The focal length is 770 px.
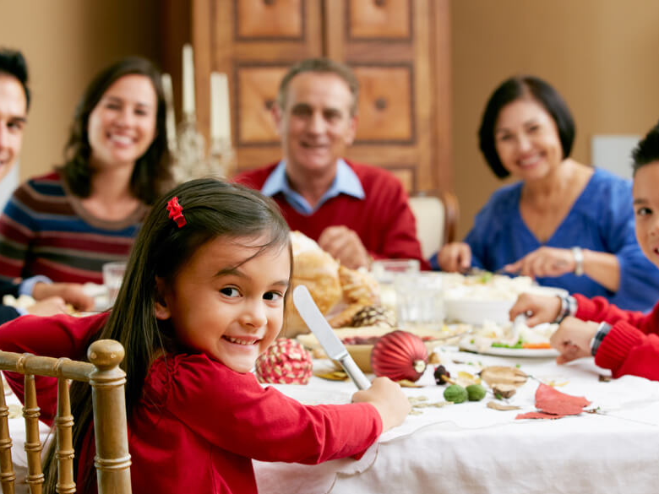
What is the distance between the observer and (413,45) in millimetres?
3887

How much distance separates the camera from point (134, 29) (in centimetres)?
442

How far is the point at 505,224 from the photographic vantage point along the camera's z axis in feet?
8.38

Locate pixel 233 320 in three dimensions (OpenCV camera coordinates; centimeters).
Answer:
(-10, 8, 83)

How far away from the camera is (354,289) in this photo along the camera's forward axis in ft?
5.07

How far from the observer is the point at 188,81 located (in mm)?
2892

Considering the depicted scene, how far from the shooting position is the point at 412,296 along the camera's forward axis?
1.50 metres

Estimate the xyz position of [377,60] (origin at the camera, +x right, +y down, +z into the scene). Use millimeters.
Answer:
(241, -943, 3871)

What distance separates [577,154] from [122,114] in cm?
290

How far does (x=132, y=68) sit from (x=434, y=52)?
1.91m

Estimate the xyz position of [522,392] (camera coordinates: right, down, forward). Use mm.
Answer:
(261, 196, 1032)

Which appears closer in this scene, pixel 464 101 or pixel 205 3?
pixel 205 3

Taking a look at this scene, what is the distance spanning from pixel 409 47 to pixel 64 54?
1852mm

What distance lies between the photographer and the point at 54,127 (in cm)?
415

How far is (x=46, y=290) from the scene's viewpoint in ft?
6.04

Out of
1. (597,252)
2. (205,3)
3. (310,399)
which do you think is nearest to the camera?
(310,399)

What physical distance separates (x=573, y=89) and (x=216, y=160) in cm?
252

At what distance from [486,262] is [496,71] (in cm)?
230

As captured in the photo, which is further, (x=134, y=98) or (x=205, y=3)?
(x=205, y=3)

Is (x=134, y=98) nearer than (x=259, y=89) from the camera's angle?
Yes

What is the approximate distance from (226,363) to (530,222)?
186cm

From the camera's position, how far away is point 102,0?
4.32 metres

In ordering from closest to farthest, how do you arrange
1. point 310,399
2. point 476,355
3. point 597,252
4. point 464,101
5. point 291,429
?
point 291,429 → point 310,399 → point 476,355 → point 597,252 → point 464,101
